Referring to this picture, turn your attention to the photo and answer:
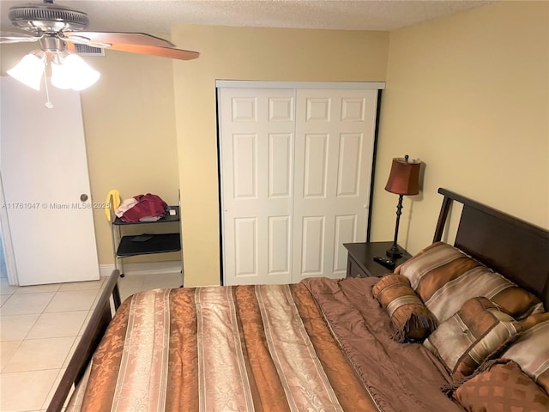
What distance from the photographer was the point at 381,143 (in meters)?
3.79

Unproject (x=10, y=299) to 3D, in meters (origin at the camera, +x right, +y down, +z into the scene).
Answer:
(-2.45, 0.87, 3.87)

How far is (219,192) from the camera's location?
371 cm

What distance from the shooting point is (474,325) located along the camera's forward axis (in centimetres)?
182

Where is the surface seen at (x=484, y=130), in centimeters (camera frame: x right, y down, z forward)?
(122, -44, 241)

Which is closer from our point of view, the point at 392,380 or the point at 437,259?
the point at 392,380

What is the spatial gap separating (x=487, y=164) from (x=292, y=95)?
69.2 inches

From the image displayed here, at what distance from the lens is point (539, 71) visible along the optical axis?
1998 millimetres

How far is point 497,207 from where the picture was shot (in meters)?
2.31

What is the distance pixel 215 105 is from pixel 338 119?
1.09m

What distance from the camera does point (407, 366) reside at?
6.21 ft

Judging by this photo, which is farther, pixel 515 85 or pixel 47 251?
pixel 47 251

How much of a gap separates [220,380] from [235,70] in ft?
8.14

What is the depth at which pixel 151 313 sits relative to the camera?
7.52ft

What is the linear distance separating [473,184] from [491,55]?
739 millimetres

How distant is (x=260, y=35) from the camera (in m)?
3.37

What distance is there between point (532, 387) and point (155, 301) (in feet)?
6.09

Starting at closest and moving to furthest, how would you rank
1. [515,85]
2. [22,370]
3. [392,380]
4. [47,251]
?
[392,380] < [515,85] < [22,370] < [47,251]

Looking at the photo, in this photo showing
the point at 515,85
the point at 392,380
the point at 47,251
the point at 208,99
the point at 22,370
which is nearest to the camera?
the point at 392,380

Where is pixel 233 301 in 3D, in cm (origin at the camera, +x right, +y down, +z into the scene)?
(-24, 56, 244)

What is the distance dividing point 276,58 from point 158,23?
3.15ft

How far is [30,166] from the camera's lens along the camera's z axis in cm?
383

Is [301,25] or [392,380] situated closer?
[392,380]
